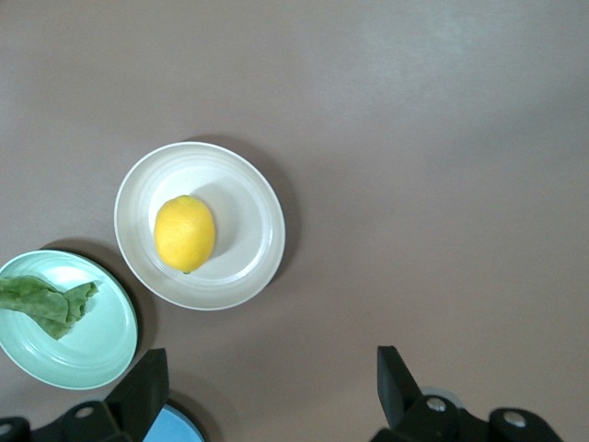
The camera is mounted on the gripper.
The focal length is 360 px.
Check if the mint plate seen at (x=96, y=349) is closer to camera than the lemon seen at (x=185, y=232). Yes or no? No.
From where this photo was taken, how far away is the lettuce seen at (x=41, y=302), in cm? It's roughly 44.6 cm from the lens.
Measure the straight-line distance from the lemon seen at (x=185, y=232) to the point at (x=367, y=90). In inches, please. I get 9.3 in.
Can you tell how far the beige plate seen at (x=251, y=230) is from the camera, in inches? 16.1 in.
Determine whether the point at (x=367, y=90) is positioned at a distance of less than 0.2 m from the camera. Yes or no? No.
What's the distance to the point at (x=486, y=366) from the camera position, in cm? Approximately 43.6 cm.
